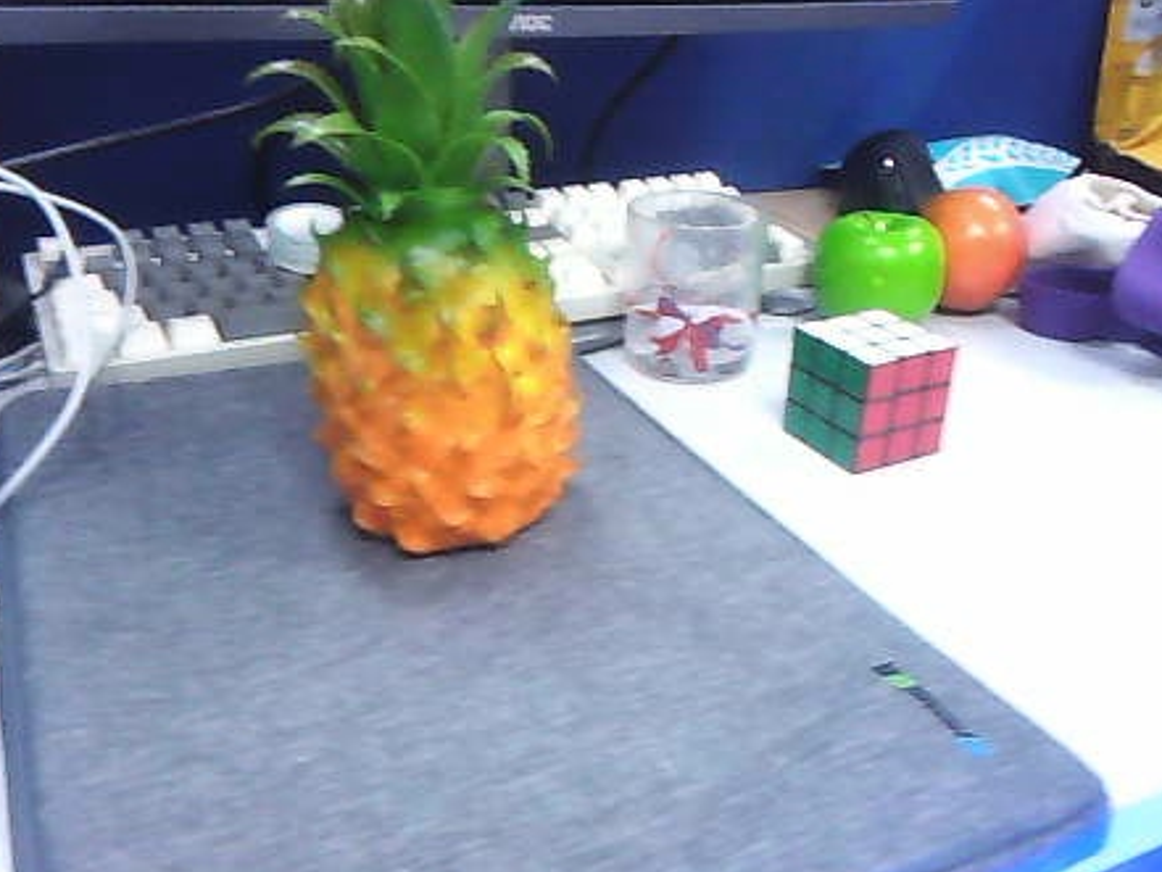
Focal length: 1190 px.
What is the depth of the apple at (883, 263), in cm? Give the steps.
Real size: about 7.5 cm
Edge pixels: (815, 261), (944, 266)
Size in pixels = sqrt((944 - 815)^2 + (266 - 261)^2) = 129 px
Depth = focal length * real size / size in pixels = 1190 * 7.5 / 129 = 69.2 cm
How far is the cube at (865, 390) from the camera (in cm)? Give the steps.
Real size: about 7.6 cm
Edge pixels: (788, 380), (948, 401)
Size in pixels = sqrt((948 - 788)^2 + (401 - 380)^2) = 161 px
Depth = focal length * real size / size in pixels = 1190 * 7.6 / 161 = 56.2 cm
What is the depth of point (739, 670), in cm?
38.4
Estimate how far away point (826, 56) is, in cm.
88.5
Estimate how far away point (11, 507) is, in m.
0.452
